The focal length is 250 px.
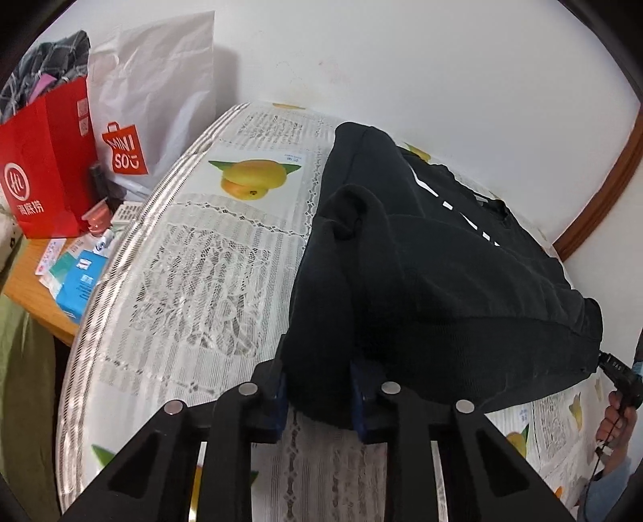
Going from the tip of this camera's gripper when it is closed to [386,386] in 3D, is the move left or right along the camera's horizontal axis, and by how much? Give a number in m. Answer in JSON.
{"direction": "right", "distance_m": 0.024}

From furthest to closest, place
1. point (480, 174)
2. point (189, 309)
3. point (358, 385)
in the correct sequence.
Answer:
point (480, 174) → point (189, 309) → point (358, 385)

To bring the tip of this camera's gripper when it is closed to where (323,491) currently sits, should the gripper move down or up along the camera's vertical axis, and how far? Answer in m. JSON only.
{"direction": "down", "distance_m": 0.073}

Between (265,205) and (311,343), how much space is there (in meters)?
0.126

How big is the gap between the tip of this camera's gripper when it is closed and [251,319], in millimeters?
41

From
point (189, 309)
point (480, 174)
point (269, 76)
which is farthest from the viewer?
point (480, 174)

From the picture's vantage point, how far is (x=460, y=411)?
0.209 feet

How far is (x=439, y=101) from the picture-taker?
1.052 ft

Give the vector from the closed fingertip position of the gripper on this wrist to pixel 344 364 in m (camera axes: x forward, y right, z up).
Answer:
(-0.029, 0.011, -0.002)

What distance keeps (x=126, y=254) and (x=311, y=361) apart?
140 millimetres

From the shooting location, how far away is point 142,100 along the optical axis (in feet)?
0.670

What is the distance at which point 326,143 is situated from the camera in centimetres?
28.5

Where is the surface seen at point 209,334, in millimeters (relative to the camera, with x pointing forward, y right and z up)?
(123, -60, -30)

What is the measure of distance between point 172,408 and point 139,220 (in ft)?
0.497

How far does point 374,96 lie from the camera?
333 mm

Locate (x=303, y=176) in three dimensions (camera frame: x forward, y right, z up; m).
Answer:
(0.224, -0.015, 0.099)

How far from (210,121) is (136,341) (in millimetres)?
373

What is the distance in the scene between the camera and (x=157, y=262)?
13.4 cm

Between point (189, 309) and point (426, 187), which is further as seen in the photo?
point (426, 187)

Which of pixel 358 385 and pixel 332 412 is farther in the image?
pixel 332 412

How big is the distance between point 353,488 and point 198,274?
15.3 centimetres

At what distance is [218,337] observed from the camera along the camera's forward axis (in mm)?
125

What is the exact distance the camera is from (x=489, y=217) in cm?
31.1

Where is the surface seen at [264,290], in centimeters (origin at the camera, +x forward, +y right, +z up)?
(14.9, -3.3, -0.7)

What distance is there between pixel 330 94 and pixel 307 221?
0.302m

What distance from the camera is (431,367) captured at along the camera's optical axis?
11.8cm

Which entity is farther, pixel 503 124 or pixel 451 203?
pixel 503 124
